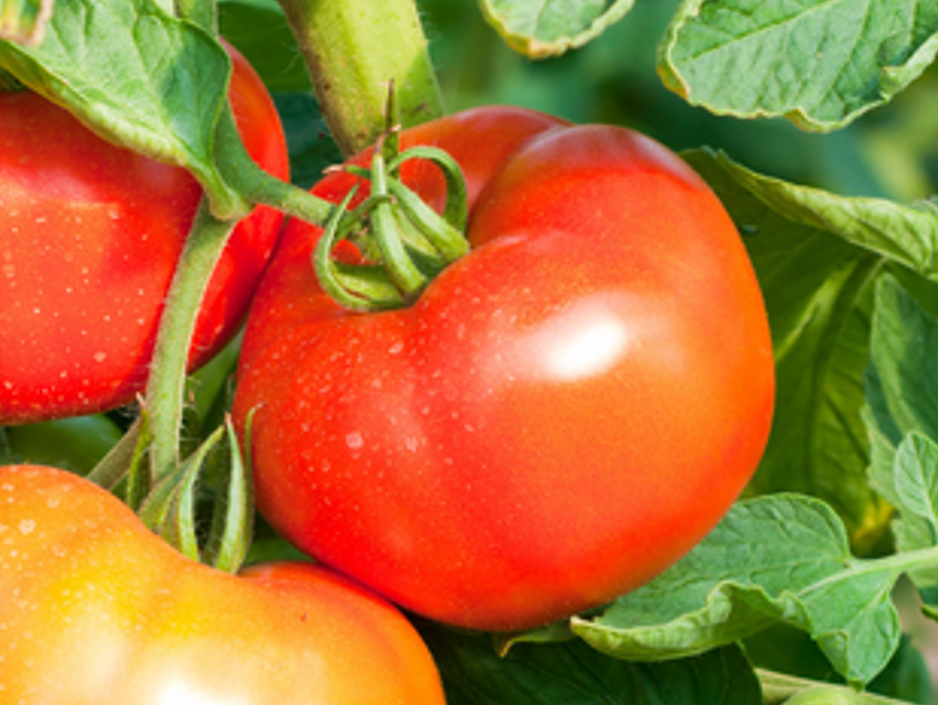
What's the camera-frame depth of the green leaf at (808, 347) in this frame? 42.6 cm
